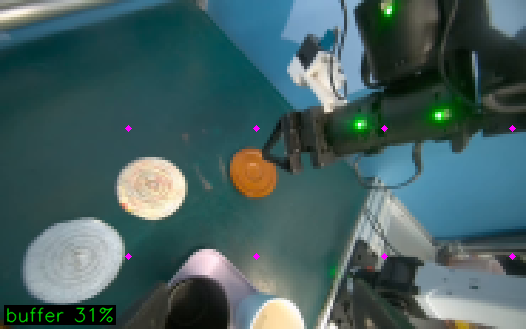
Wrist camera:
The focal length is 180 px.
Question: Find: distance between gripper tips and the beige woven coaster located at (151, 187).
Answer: 29.1 centimeters

